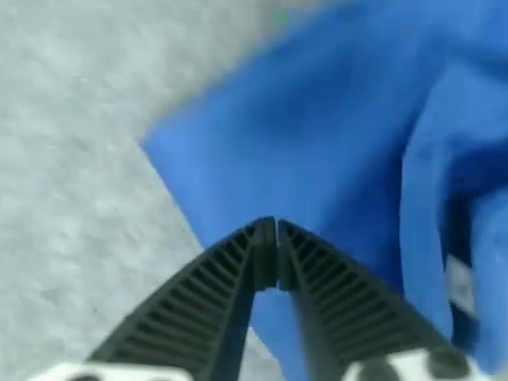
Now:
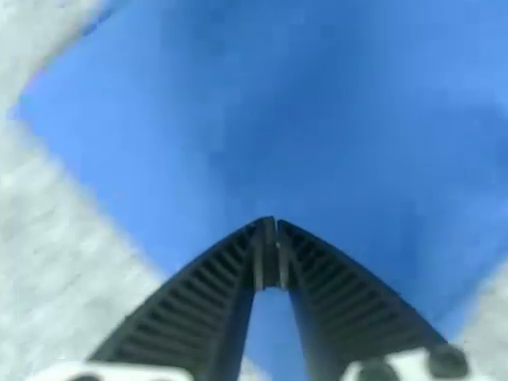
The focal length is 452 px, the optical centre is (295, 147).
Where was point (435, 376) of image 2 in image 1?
on the gripper
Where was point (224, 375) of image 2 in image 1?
on the gripper
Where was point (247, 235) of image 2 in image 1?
on the gripper
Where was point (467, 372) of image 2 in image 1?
on the gripper
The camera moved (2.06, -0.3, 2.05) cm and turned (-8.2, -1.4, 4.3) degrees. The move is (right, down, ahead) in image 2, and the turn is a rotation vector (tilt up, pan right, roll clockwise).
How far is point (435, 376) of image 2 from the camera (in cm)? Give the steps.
Same point in image 1: it moves with the camera, so can't triangulate
Depth ≈ 7.3 cm
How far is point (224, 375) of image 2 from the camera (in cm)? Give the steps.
Same point in image 1: it moves with the camera, so can't triangulate
Depth ≈ 8.9 cm
